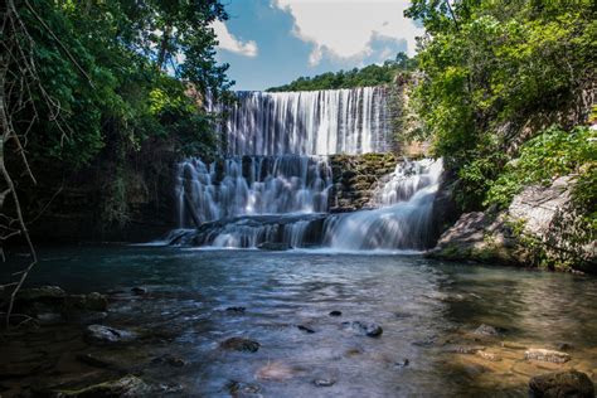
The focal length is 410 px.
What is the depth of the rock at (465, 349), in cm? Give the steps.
Edge pixels: (446, 348), (482, 350)
True span ~ 31.9 cm
Span in the image = sqrt((482 - 446)**2 + (350 - 348)**2) = 36 px
Depth = focal length * true span / span in the image = 410 * 31.9 / 36 = 363.3 cm
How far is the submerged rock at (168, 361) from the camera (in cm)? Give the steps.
Edge pixels: (151, 359), (186, 363)
True span ~ 27.7 cm
Span in the image = sqrt((186 - 151)**2 + (363 - 359)**2) = 35 px
Depth = focal length * true span / span in the image = 410 * 27.7 / 35 = 324.5 cm
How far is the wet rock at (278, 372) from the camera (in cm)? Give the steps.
Edge pixels: (256, 371), (300, 371)
True span ~ 33.5 cm
Span in the image = 300 - 256 = 44 px
Depth = focal length * true span / span in the image = 410 * 33.5 / 44 = 312.2 cm
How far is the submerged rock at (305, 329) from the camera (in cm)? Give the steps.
Edge pixels: (296, 325), (314, 332)
True span ~ 20.5 cm
Span in the image = sqrt((314 - 296)**2 + (332 - 325)**2) = 19 px
Depth = focal length * true span / span in the image = 410 * 20.5 / 19 = 442.4 cm
